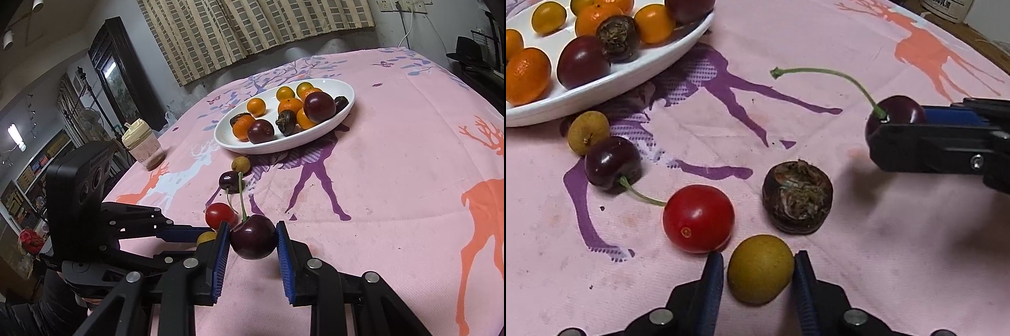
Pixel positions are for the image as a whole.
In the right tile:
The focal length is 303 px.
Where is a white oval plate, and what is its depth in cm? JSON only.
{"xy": [531, 114], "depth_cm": 13.5}
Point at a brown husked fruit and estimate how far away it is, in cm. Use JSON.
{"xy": [797, 196], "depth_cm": 13.3}
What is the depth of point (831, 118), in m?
0.194
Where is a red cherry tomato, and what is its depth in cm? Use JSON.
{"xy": [699, 218], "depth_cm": 11.4}
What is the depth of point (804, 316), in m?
0.090
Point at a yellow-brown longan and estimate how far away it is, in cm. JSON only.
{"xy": [760, 270], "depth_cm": 11.0}
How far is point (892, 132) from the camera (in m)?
0.100
